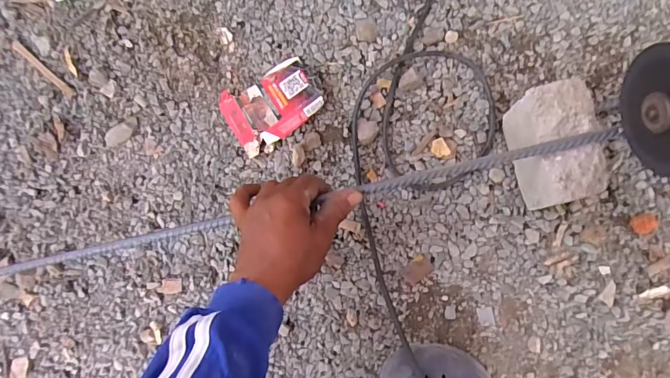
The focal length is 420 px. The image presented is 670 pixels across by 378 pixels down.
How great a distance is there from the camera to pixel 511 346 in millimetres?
450

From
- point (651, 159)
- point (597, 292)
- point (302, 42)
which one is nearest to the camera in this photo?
point (651, 159)

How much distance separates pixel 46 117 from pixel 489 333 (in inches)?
23.29

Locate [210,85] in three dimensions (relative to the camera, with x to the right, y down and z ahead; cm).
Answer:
(-15.2, -12.5, 51.1)

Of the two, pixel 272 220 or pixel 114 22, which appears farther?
pixel 114 22

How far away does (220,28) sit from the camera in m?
0.51

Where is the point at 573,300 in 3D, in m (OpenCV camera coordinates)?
(0.250, 0.117, 0.441)

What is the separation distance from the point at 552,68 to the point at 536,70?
17 mm

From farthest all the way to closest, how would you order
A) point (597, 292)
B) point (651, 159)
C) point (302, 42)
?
point (302, 42)
point (597, 292)
point (651, 159)

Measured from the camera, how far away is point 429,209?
0.47 meters

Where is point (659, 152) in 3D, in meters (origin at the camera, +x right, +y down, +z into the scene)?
(0.251, -0.028, 0.324)

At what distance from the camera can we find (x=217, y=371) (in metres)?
0.27

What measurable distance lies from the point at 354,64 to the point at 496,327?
0.33 metres

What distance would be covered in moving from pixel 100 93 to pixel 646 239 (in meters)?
0.65

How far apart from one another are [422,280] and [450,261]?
0.04 meters

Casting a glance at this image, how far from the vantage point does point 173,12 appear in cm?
52.1

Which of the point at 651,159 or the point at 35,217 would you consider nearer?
the point at 651,159

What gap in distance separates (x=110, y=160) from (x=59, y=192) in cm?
7.9

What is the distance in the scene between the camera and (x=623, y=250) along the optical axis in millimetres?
442

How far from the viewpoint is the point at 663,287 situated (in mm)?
428

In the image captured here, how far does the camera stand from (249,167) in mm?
494

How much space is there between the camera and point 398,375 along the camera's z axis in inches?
16.17

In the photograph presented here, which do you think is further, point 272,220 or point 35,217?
point 35,217
